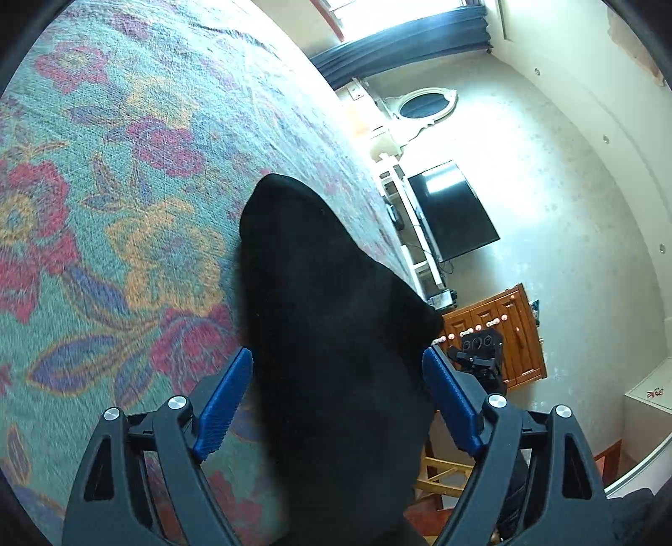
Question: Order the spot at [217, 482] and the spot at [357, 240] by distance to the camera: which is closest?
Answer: The spot at [217, 482].

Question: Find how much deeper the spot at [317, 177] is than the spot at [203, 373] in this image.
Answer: 26.1 centimetres.

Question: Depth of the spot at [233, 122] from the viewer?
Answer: 20.0 centimetres.

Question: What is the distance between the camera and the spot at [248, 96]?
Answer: 24.9 centimetres.

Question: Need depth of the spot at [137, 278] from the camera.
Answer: 8.5 centimetres.

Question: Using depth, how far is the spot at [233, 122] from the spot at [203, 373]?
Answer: 22.4 centimetres.

